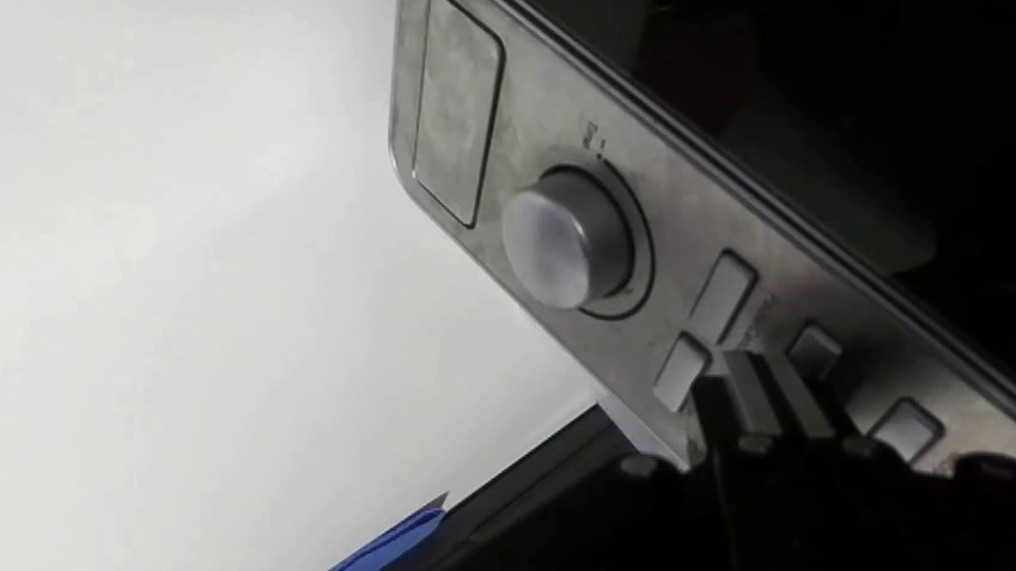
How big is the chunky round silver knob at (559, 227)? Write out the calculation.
Real size ≈ 3.0 cm
Edge pixels: (533, 184), (603, 299)
Size in the image = √((603 - 533)² + (299 - 184)²) = 135 px
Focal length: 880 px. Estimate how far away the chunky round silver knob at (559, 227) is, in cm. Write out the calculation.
Depth = focal length × real size / size in the image = 880 × 3.0 / 135 = 19.6 cm
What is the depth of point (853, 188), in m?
0.151
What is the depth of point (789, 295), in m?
0.170
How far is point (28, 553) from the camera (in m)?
0.286
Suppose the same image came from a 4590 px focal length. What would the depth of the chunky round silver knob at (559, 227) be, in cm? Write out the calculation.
Depth = focal length × real size / size in the image = 4590 × 3.0 / 135 = 102.0 cm
